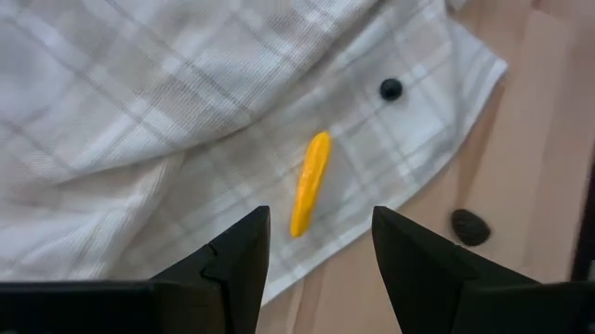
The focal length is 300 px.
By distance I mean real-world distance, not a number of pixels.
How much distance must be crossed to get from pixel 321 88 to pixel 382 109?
4.8 cm

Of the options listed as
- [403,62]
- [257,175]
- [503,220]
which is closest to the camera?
[257,175]

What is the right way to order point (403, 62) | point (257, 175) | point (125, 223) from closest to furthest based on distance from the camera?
point (125, 223)
point (257, 175)
point (403, 62)

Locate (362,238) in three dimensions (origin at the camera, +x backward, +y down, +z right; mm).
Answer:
(-210, 48, 44)

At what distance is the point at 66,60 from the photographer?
0.148m

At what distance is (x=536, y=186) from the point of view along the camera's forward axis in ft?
0.804

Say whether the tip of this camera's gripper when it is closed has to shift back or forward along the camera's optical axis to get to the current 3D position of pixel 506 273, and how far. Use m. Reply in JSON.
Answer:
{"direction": "back", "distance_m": 0.048}

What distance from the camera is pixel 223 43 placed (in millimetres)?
164

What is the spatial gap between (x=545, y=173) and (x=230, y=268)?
11.28 inches

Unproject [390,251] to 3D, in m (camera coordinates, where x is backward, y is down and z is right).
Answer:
(-0.090, 0.025, 0.027)

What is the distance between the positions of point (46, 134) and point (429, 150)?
0.733ft

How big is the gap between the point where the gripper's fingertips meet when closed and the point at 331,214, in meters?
0.093

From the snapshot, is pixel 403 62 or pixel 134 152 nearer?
pixel 134 152

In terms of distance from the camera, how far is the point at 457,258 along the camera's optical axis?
0.068 m

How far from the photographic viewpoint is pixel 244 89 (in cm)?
16.8

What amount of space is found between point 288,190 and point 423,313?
127 mm

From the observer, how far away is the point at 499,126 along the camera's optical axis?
0.774 feet

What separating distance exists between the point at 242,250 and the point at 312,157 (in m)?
0.120

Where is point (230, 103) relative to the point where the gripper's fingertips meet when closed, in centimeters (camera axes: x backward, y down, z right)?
(-5.6, -5.6, -4.8)

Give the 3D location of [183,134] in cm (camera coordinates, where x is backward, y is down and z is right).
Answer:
(-15.8, -1.8, -6.1)

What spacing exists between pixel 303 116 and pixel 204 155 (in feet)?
0.212

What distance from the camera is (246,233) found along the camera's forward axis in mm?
81

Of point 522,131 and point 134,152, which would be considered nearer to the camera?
point 134,152

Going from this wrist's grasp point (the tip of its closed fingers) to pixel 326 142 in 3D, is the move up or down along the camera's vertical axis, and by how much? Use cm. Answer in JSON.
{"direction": "up", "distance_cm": 3.6}

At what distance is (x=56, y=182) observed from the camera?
0.466 ft

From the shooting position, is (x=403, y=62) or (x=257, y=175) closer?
(x=257, y=175)

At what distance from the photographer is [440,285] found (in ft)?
0.216
